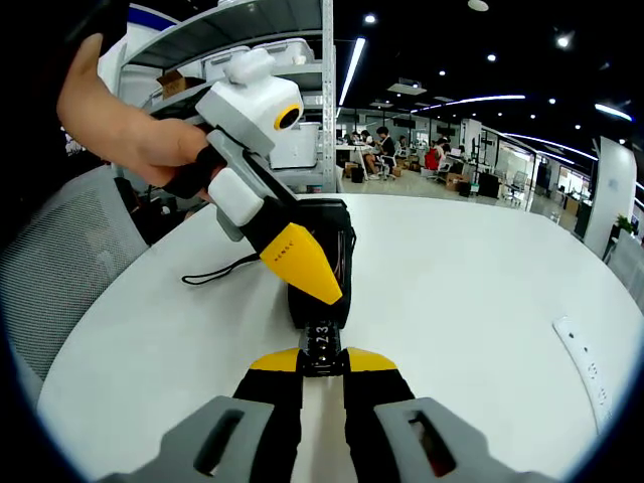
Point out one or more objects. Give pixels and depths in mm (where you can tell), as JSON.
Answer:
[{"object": "black cord", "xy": [218, 273]}, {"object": "blade", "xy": [320, 341], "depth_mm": 123}]

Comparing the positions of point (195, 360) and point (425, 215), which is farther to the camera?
point (425, 215)

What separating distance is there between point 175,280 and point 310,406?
0.205 m

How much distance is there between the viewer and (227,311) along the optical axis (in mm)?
169

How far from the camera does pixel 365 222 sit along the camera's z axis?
0.344m

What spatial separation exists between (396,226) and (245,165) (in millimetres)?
262

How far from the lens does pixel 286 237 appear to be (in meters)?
0.125

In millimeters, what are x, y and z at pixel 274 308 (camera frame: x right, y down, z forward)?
(-45, 51, 176)

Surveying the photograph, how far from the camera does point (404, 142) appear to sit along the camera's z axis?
494.0cm

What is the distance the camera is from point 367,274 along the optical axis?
220 mm

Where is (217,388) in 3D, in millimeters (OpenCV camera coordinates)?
(-71, 91, 104)

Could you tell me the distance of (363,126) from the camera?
199.80 inches

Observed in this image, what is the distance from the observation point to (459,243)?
282 mm

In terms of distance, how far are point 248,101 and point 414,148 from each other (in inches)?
236.49

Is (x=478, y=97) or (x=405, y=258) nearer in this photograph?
(x=405, y=258)

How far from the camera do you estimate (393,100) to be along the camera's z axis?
470.1 centimetres

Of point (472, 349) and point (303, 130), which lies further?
point (303, 130)

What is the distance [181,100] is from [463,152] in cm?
597.4
